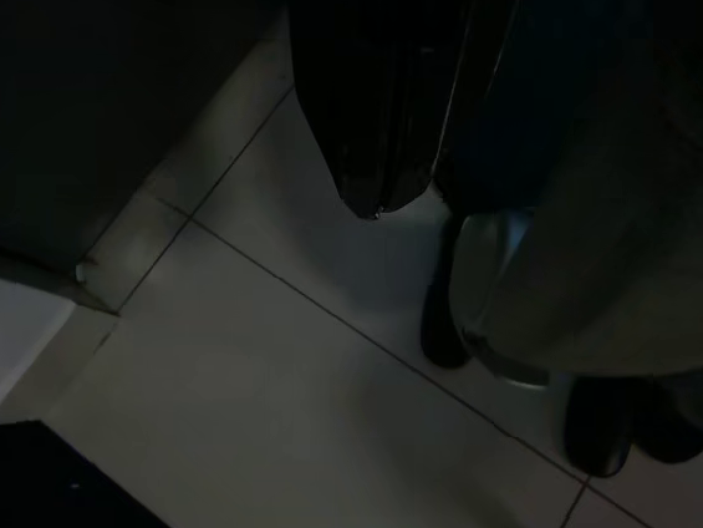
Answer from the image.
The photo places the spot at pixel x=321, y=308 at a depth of fifty-eight centimetres.
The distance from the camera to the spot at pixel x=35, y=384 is fifty-two centimetres.
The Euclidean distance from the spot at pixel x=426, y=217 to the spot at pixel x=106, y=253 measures thirty-nine centimetres.
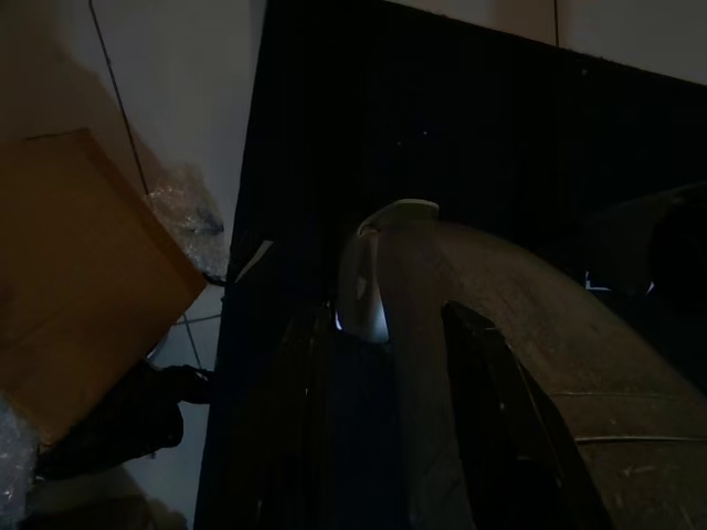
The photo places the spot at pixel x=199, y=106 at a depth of fifty-four centimetres.
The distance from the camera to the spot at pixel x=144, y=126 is fifty-four centimetres.
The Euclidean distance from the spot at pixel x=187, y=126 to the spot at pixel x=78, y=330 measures twenty-eight centimetres.
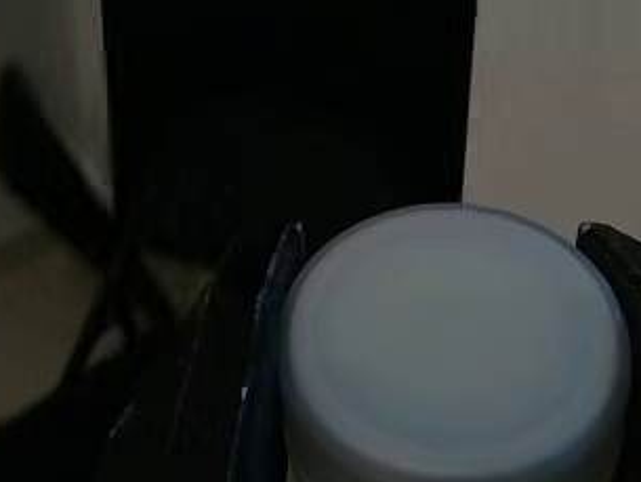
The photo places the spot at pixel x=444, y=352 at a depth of eight centimetres.
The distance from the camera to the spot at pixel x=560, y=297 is nine centimetres.
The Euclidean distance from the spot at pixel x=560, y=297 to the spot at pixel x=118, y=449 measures four centimetres.
